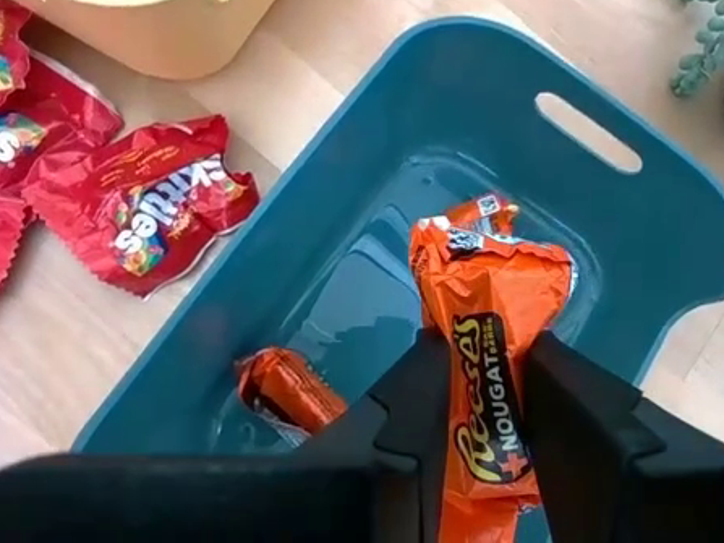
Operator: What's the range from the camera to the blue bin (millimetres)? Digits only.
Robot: 235
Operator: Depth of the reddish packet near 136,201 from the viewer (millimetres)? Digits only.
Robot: 207
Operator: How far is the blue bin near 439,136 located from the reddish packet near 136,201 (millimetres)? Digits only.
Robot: 127
